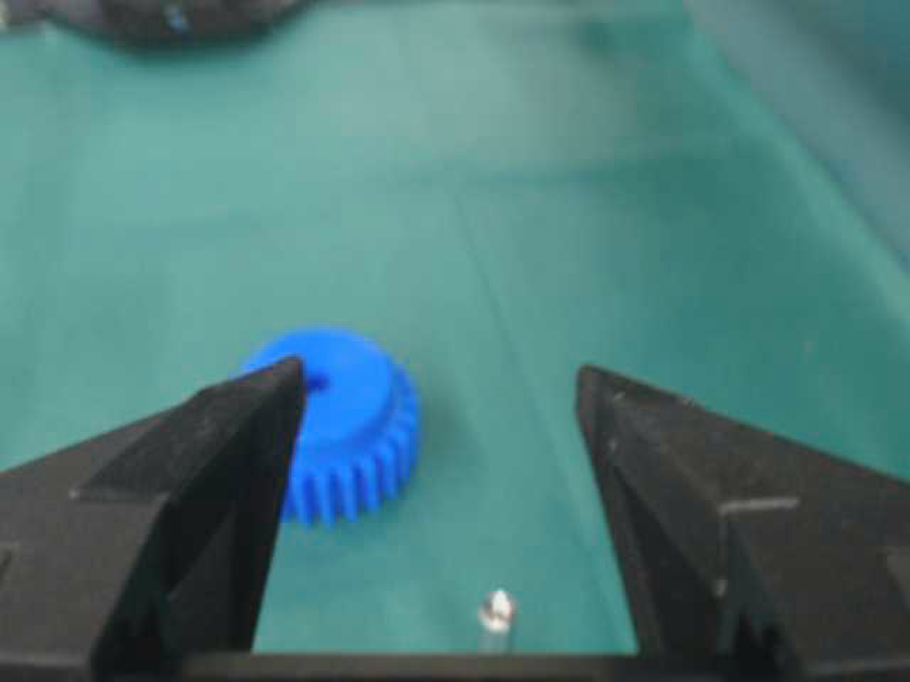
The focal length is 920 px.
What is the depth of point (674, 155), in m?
0.553
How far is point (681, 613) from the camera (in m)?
0.119
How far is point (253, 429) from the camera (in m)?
0.126
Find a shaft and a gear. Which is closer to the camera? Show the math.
Shaft: pixel (496, 610), depth ≈ 29.2 cm
Gear: pixel (343, 421), depth ≈ 34.9 cm
Depths: 29.2 < 34.9
Closer to the camera: shaft
